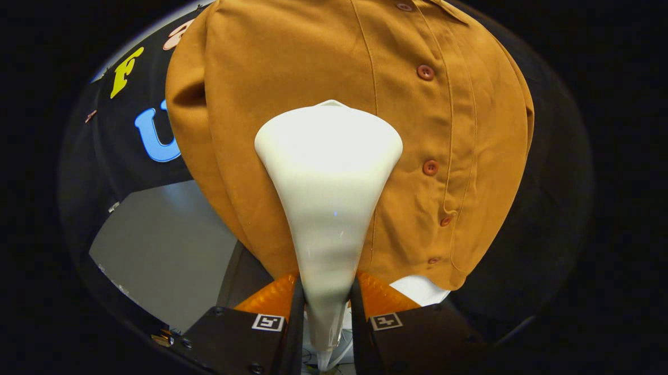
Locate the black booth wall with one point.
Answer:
(132, 151)

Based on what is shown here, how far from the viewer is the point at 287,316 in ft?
0.23

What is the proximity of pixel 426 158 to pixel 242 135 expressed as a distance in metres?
0.14

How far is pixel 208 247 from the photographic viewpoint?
0.15 metres

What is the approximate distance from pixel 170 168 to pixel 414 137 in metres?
0.90

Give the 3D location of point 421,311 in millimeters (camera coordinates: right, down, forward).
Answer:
(42, 66, 60)

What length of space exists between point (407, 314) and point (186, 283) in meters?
0.18

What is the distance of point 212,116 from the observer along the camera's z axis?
109 mm

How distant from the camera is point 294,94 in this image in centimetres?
10.7

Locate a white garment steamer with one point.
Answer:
[328, 173]

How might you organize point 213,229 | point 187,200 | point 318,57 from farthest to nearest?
point 187,200, point 213,229, point 318,57

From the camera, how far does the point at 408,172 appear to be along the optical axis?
0.14m

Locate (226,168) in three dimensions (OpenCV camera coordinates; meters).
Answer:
(-0.080, -0.017, 0.122)

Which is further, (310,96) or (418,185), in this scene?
(418,185)

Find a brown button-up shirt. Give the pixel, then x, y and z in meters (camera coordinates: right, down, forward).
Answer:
(279, 83), at (-0.037, -0.082, 0.104)

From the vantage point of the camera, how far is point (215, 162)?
0.13m

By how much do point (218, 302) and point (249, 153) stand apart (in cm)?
14.2

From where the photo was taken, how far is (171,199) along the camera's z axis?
0.23 metres

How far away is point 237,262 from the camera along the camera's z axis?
0.15m
